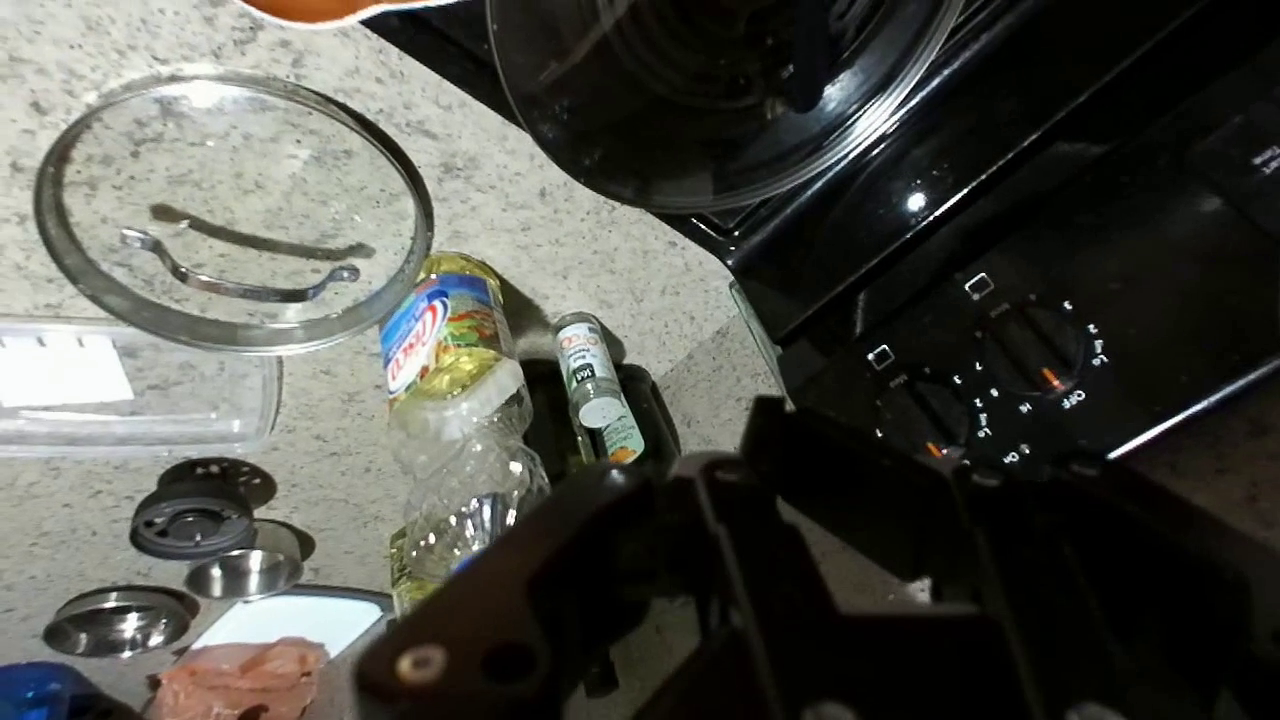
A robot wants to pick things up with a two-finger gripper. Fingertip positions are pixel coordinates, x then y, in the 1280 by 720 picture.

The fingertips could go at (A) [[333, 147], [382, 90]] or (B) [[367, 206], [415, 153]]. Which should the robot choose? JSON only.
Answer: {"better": "A", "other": "off_balance"}

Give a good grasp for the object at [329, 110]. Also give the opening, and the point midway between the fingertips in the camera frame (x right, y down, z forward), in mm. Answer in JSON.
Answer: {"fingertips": [[341, 133], [365, 100]], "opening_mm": 29, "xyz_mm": [-187, -157, 469]}

